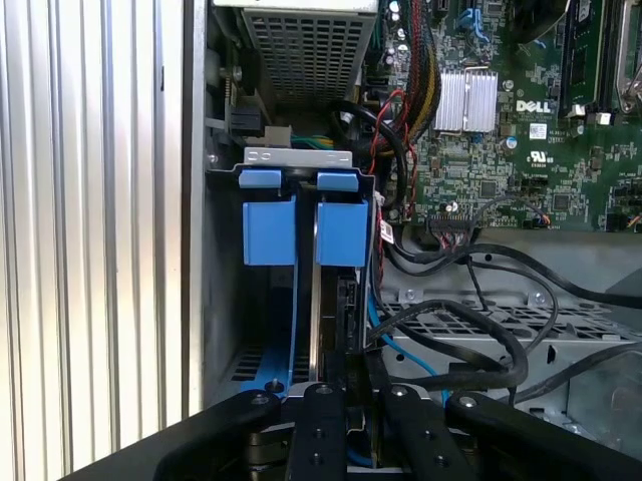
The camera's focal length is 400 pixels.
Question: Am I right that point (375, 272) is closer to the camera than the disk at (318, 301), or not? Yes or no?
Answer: no

